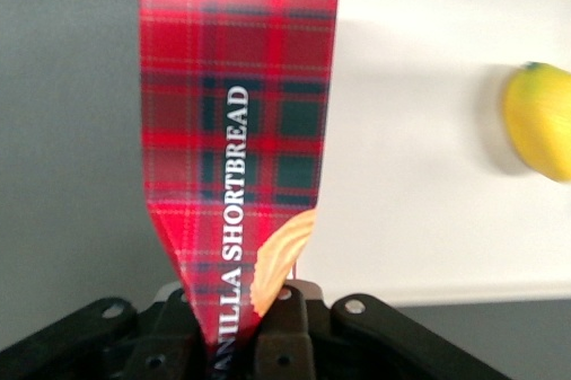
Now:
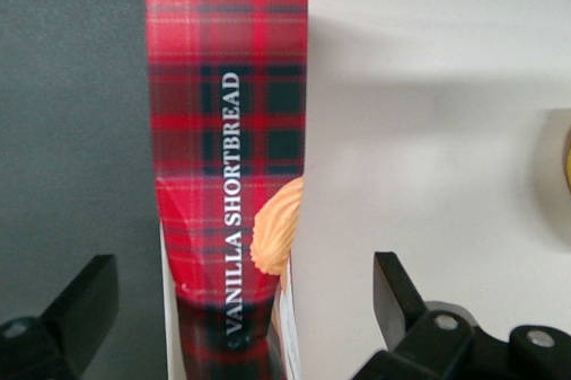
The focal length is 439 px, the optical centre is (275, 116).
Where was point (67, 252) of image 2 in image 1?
[120, 161]
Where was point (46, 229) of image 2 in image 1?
[105, 143]
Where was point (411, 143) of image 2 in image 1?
[384, 86]
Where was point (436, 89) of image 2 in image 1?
[404, 45]
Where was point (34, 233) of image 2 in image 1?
[95, 146]
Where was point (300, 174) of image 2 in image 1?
moved
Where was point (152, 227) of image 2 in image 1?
hidden
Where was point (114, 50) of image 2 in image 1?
hidden
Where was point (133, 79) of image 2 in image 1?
hidden
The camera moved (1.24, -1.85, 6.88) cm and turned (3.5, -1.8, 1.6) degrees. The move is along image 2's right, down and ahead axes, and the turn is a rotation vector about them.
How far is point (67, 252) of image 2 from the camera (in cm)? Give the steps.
Match in image 1: (120, 161)
Lens distortion: small
Corrected for the turn = (120, 161) rotated by (-3.5, 1.8, -1.6) degrees = (136, 192)
Shift in x = 136 - 67 = 69 px
Pixels from centre = 136 - 275 = -139 px
Depth = (focal length * move right - pixels from centre * move ahead) / shift = (439 * 1.24 - (-139) * 6.88) / 69 = (544.36 - (-956.32)) / 69 = 1500.68 / 69 = 21.7 cm
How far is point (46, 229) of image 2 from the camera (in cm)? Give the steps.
Match in image 1: (105, 143)
Lens distortion: small
Corrected for the turn = (105, 143) rotated by (-3.5, 1.8, -1.6) degrees = (121, 174)
Shift in x = 121 - 46 = 75 px
Pixels from centre = 121 - 275 = -154 px
Depth = (focal length * move right - pixels from centre * move ahead) / shift = (439 * 1.24 - (-154) * 6.88) / 75 = (544.36 - (-1059.52)) / 75 = 1603.88 / 75 = 21.4 cm
